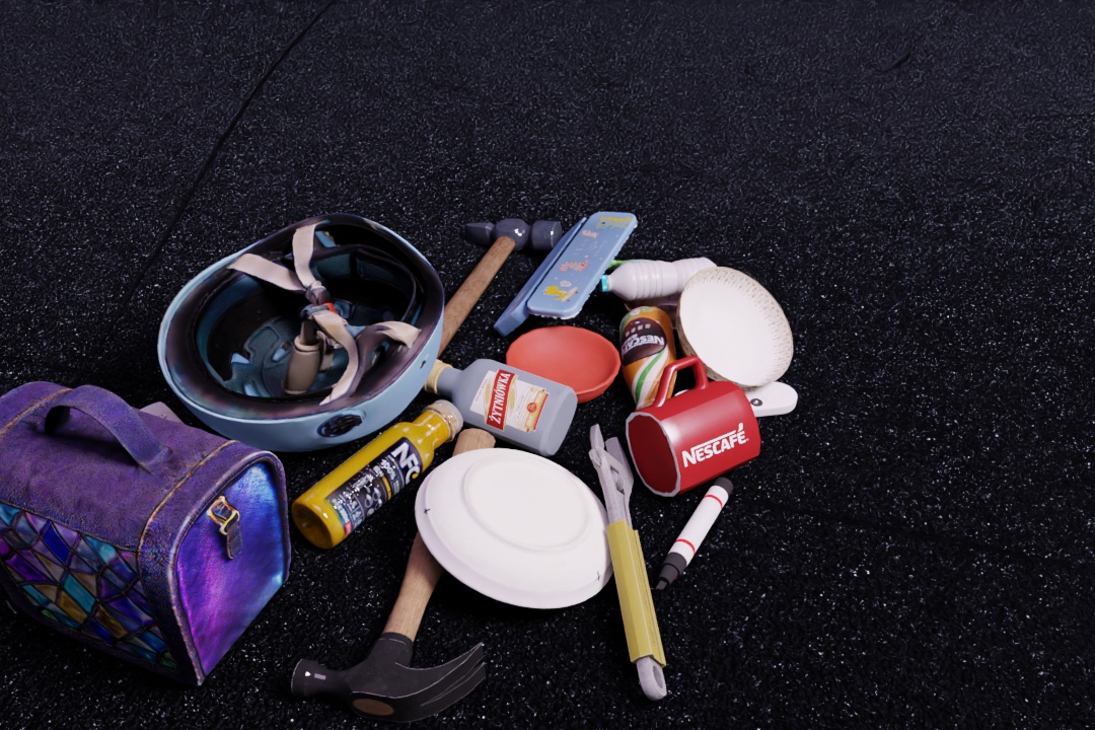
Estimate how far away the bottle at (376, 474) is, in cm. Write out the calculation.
Opposite edges: (302, 535), (458, 410)
Real size across the view ≈ 18.5 cm
Size in the image = √((458 - 302)² + (535 - 410)²) = 200 px
Focal length ≈ 930 px
Distance from the camera = focal length · real size / size in the image = 930 · 18.5 / 200 = 86.0 cm
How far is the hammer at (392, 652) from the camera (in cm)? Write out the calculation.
Opposite edges: (488, 433), (302, 697)
Real size across the view ≈ 27.7 cm
Size in the image = √((488 - 302)² + (697 - 433)²) = 323 px
Distance from the camera = focal length · real size / size in the image = 930 · 27.7 / 323 = 79.8 cm
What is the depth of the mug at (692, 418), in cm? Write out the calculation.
Opposite edges: (628, 452), (746, 395)
Real size across the view ≈ 12.3 cm
Size in the image = √((746 - 628)² + (452 - 395)²) = 131 px
Distance from the camera = focal length · real size / size in the image = 930 · 12.3 / 131 = 87.3 cm
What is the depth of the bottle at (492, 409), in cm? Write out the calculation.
Opposite edges: (431, 372), (569, 427)
Real size across the view ≈ 15.0 cm
Size in the image = √((569 - 431)² + (427 - 372)²) = 149 px
Distance from the camera = focal length · real size / size in the image = 930 · 15.0 / 149 = 93.6 cm
